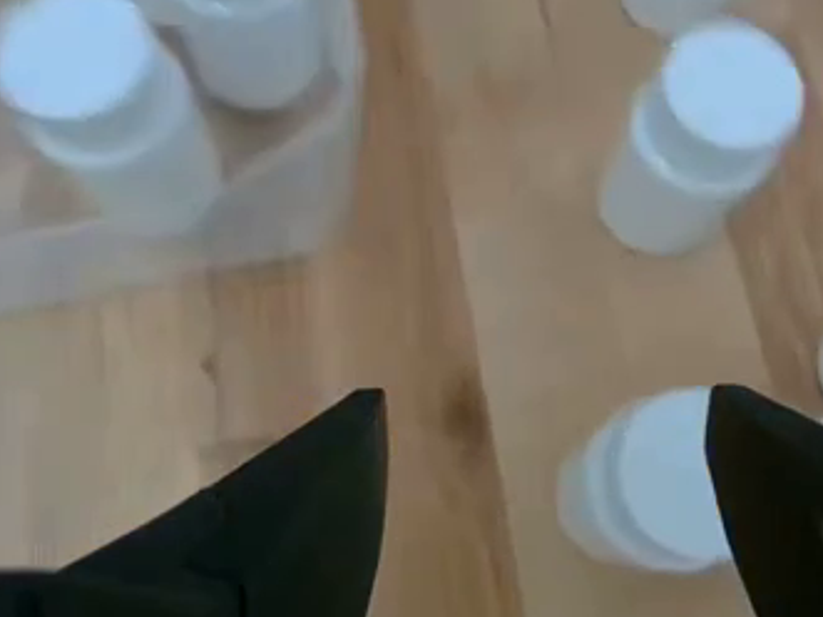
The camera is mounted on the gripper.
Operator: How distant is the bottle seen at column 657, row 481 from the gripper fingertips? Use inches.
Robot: approximately 2.5in
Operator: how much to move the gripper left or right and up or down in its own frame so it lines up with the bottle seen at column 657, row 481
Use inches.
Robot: right: 1.0in, then down: 1.5in
